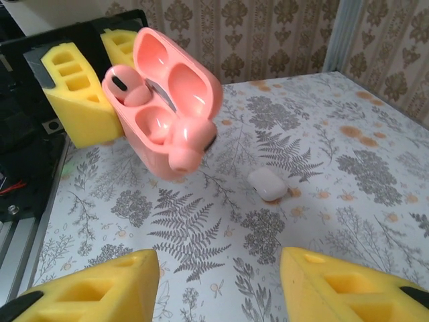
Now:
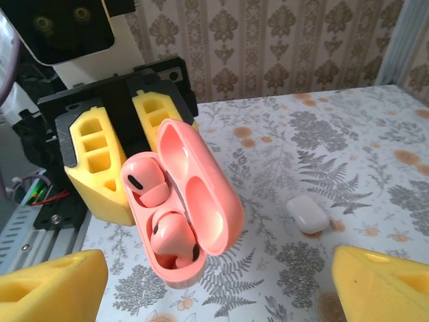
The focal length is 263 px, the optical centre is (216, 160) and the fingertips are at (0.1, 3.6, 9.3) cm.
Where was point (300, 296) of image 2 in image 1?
[264, 254]
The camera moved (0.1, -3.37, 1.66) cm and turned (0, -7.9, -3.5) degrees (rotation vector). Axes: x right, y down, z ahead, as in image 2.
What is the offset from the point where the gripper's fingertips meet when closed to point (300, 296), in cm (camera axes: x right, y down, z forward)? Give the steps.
In image 1: (264, 254)
Lens distortion: small
Without the rotation = (264, 254) rotated by (0, 7.9, 3.5) degrees = (297, 261)
Disparity in y = 261 - 296 = -35 px
Pixels from centre = 261 - 160 = 101 px
Depth = (focal length · move down - pixels from centre · move ahead) / disparity = (263 · (-3.37) - 101 · 1.66) / (-35) = (-886.31 - 167.66) / (-35) = -1053.97 / (-35) = 30.1 cm
Right of the camera = (x - centre x) · depth / focal length = (300 - 216) · 30.1 / 263 = 9.6 cm
Down from the camera = (y - centre y) · depth / focal length = (296 - 160) · 30.1 / 263 = 15.6 cm
From the fingertips = (right, down, depth) - fingertips = (9.6, 15.6, 30.1) - (0.1, 3.6, 9.3) = (9.5, 12.0, 20.8) cm
Would closing now pinch that exact spot? no
